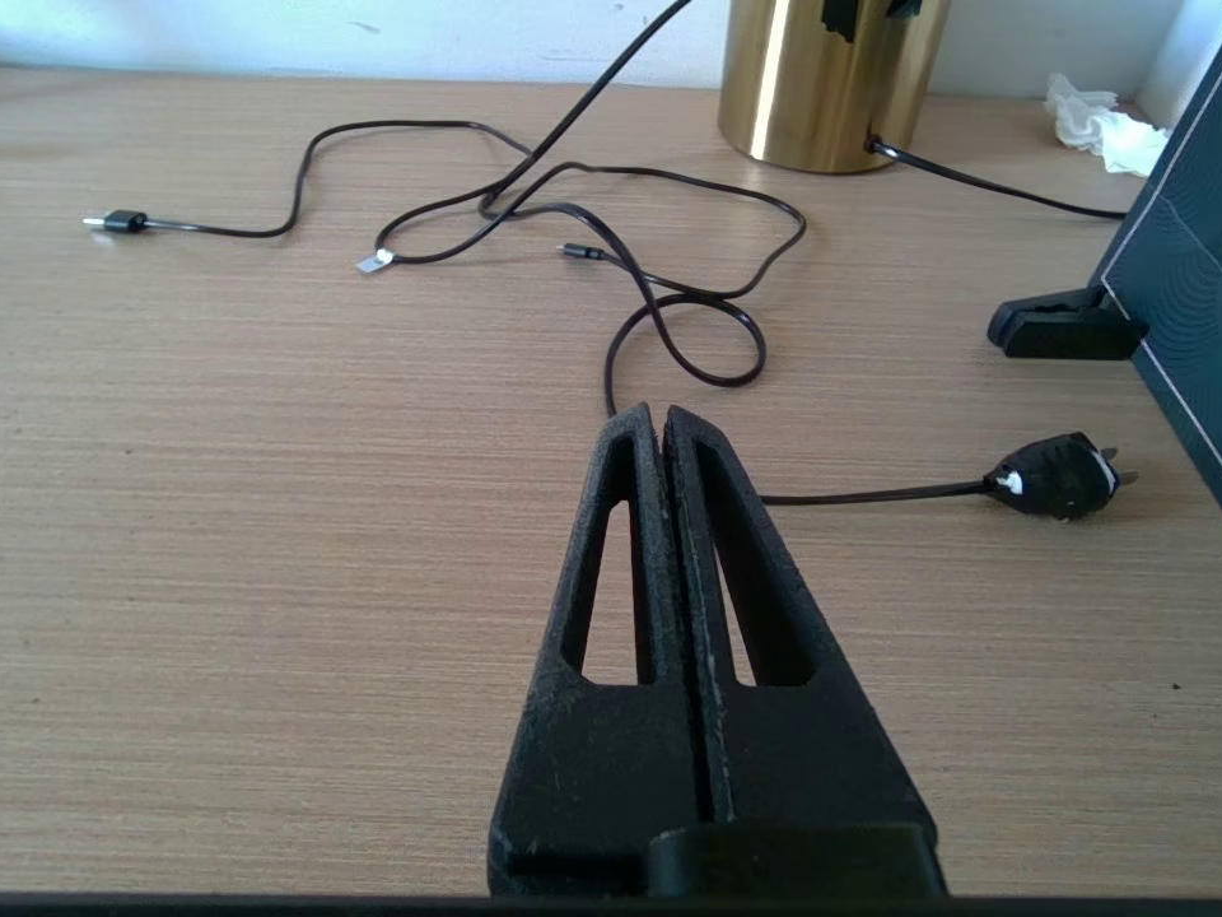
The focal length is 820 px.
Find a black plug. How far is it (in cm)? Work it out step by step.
Location: (1053, 479)
Endpoints: (1040, 441), (1079, 517)
Span in pixels = √((1079 − 1040)² + (517 − 441)²) = 85 px
Physical span ≈ 3.1 cm
Distance = focal length × physical span ÷ span in pixels = 820 × 3.1 ÷ 85 = 29.9 cm
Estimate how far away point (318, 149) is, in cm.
49.5
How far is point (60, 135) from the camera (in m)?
0.504
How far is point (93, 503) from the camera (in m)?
0.307
